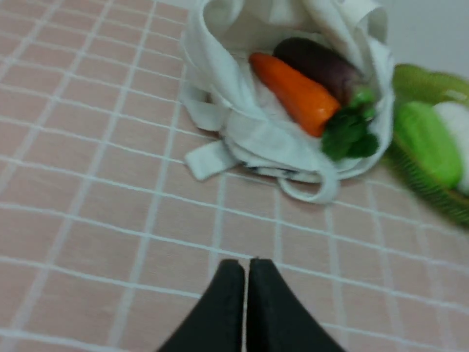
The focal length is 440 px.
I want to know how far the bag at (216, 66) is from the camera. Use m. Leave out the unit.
0.286
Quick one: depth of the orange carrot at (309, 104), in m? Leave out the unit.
0.395
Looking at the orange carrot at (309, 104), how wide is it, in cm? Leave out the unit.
3.2
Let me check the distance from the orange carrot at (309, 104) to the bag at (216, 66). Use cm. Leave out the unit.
13.4
